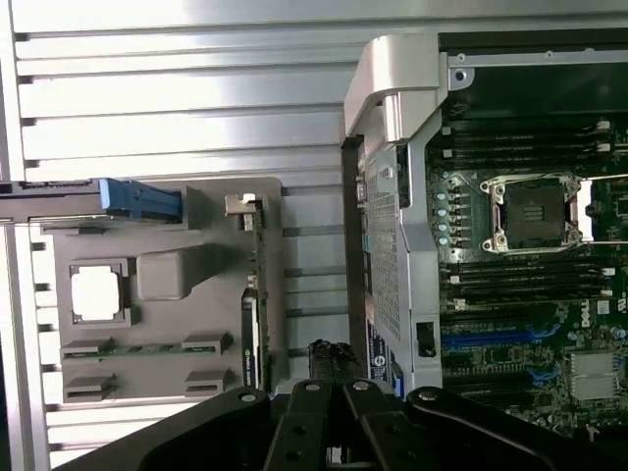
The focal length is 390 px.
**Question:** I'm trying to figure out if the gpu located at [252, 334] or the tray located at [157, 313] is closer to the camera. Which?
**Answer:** the gpu

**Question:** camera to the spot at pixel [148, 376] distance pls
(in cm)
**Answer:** approximately 37.2 centimeters

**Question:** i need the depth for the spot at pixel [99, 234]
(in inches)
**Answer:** approximately 14.2 inches

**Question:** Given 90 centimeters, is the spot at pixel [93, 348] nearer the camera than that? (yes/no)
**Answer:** yes

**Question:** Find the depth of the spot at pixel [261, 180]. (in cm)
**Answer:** approximately 37.0 centimeters

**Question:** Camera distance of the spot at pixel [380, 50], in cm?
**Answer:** approximately 21.1 centimeters

